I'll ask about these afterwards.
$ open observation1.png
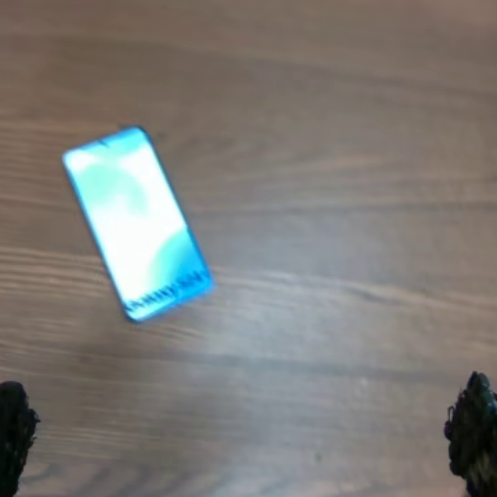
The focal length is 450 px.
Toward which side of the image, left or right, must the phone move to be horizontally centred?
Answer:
Right.
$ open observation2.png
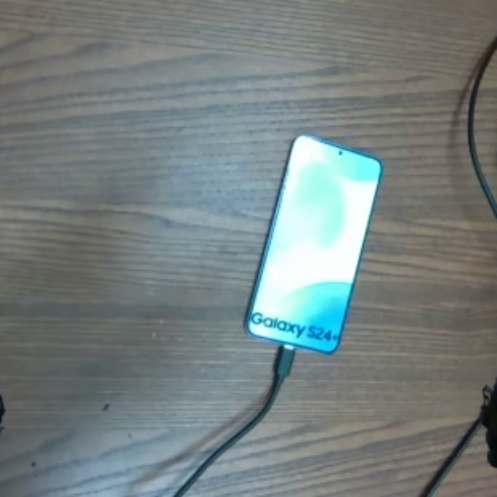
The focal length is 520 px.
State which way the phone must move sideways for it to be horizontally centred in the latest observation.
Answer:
Left.
